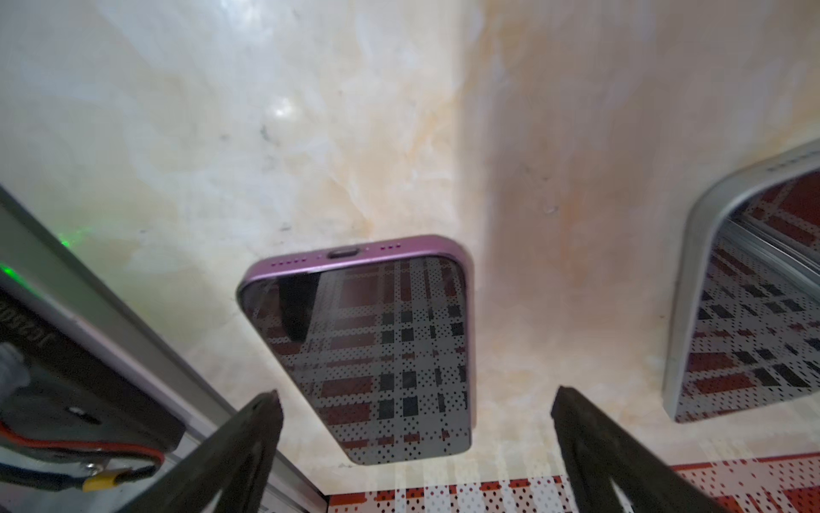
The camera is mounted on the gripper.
the purple-edged phone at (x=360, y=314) left or right of hand ... left
the purple-edged phone camera distance (millimeters) ... 101
